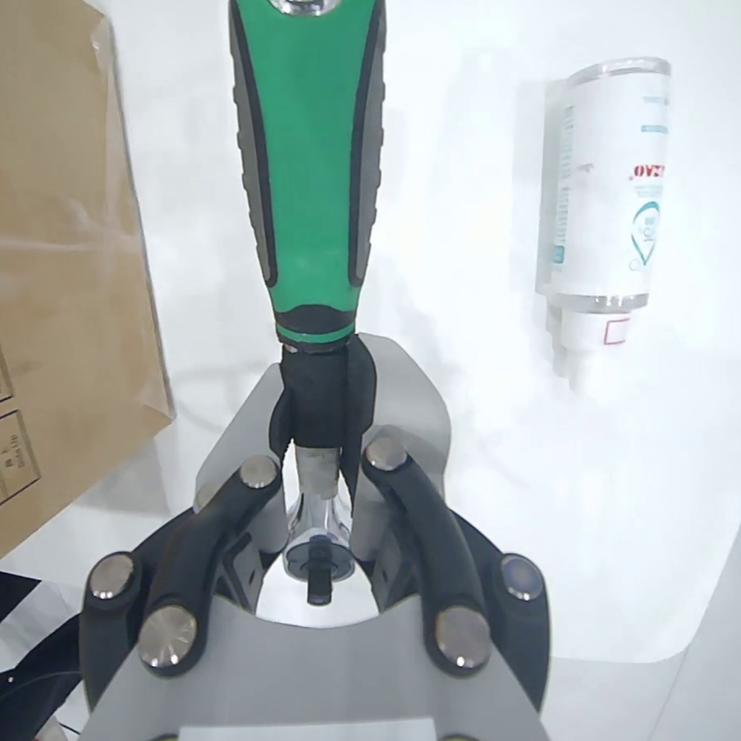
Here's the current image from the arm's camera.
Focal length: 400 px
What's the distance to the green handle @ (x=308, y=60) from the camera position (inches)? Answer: 2.4 inches
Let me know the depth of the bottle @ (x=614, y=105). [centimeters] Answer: 14.3 centimeters
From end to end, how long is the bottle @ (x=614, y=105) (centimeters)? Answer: 13.0 centimeters
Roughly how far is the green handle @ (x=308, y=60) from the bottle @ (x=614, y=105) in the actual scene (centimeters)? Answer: 14.5 centimeters
